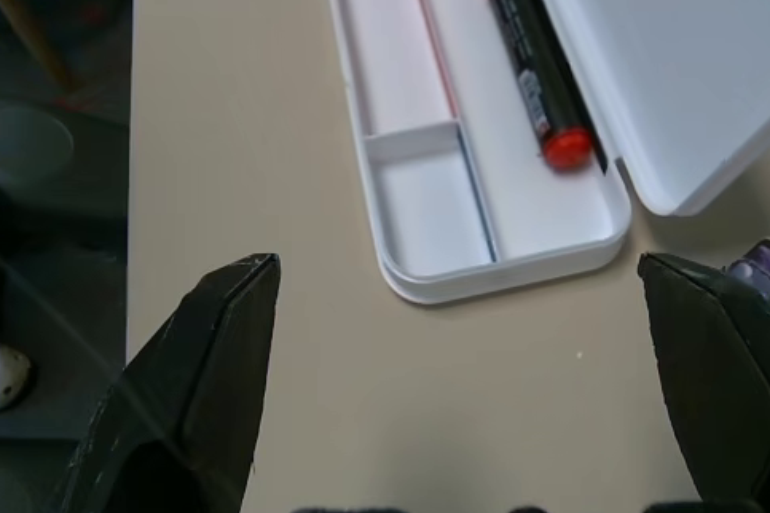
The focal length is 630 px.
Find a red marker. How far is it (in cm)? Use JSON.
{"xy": [558, 117], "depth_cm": 22.9}
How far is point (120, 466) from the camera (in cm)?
7.7
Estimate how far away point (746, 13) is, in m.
0.168
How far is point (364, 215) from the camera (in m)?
0.246
